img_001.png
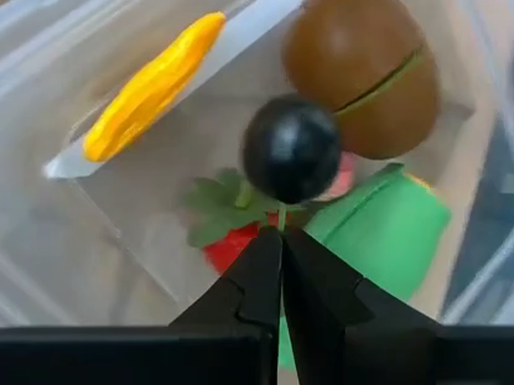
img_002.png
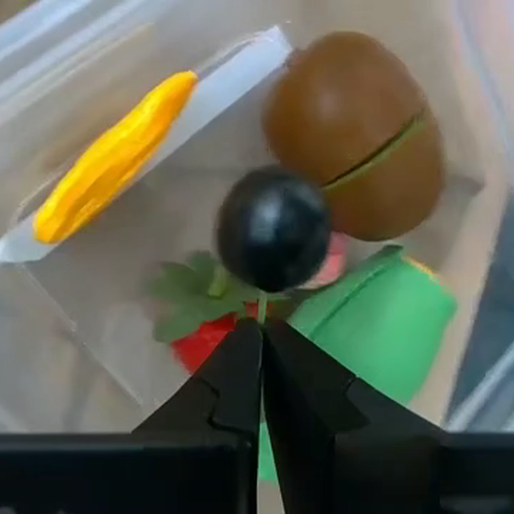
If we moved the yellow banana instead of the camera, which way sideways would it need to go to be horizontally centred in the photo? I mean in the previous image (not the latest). Right.
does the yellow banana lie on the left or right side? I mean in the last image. Left.
